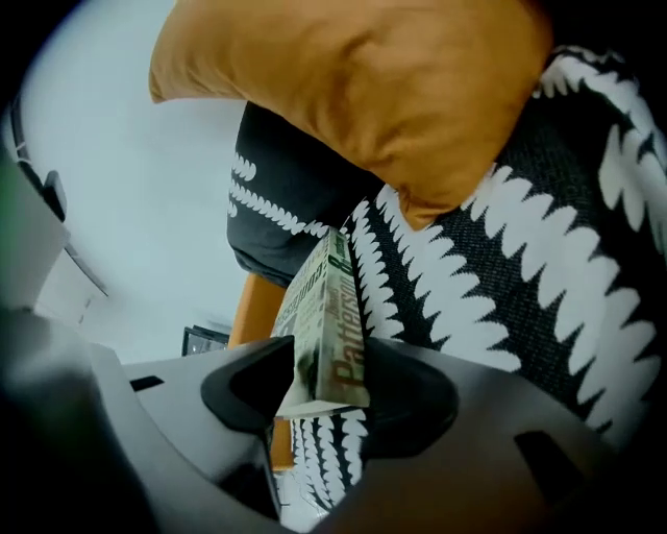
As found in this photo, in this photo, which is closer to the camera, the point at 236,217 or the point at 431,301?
the point at 431,301

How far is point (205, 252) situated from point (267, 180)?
48.2 centimetres

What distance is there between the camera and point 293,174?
0.254 meters

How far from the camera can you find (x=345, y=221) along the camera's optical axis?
0.959 feet

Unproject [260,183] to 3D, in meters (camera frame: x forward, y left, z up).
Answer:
(0.277, 0.147, 0.163)

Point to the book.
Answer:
(327, 312)

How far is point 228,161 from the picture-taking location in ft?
0.969

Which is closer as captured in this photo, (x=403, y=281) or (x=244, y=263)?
(x=403, y=281)

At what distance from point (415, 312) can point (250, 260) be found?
0.461 m

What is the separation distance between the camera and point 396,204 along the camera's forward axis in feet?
0.595

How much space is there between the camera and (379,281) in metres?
0.166

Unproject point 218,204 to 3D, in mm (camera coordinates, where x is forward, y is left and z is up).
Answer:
(383, 337, 174)

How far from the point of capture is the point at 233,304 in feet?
2.839

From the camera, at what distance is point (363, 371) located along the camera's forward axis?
0.084 metres

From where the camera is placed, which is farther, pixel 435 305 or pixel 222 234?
pixel 222 234

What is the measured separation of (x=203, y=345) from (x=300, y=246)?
1462mm

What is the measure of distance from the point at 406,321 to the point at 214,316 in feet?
4.584

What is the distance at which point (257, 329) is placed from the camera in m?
0.393
